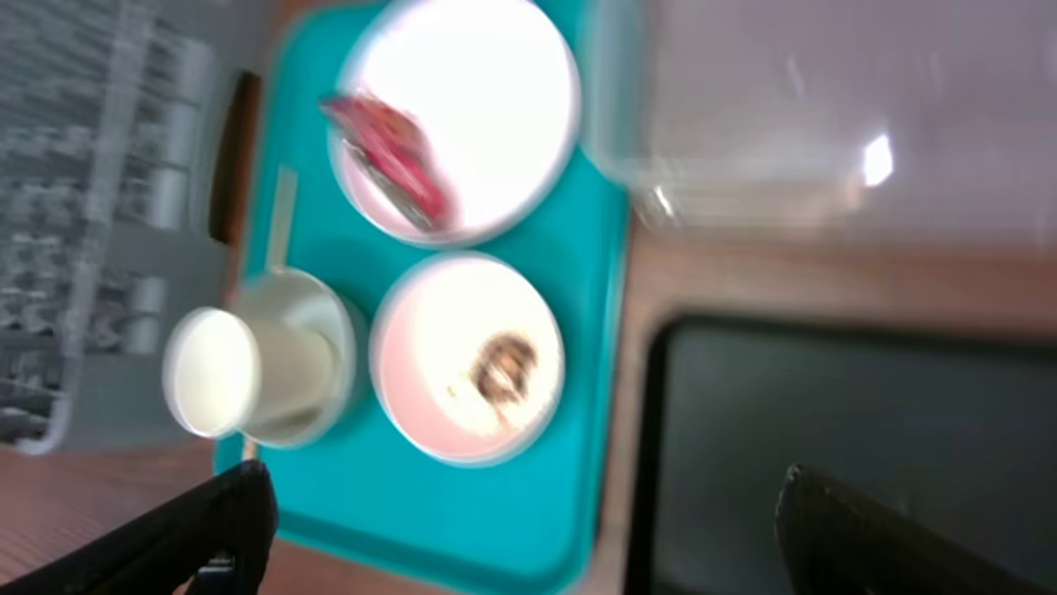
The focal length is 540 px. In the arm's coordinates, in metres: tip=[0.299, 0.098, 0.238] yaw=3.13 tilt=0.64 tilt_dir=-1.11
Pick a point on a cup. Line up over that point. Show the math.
Cup: at (248, 374)
Going straight down, the gripper lands at: (655, 406)
Error right in the image ≈ -0.228 m
Error up in the image ≈ 0.015 m
Image right, in the arm's axes = (cos(yaw), sin(yaw)) = (cos(3.13), sin(3.13)) = (-1.000, 0.012)
Image up, in the arm's axes = (-sin(yaw), cos(yaw)) = (-0.012, -1.000)
Move = error right * image right + error up * image up = -0.228 * (-1.000, 0.012) + 0.015 * (-0.012, -1.000) = (0.228, -0.018) m
Target = tip + move = (0.299, 0.098) + (0.228, -0.018) = (0.527, 0.080) m
Distance to move = sqrt(0.228^2 + (-0.018)^2) = 0.229 m
Lined up to begin with (within 0.02 m)? 0.229 >= 0.02, so no
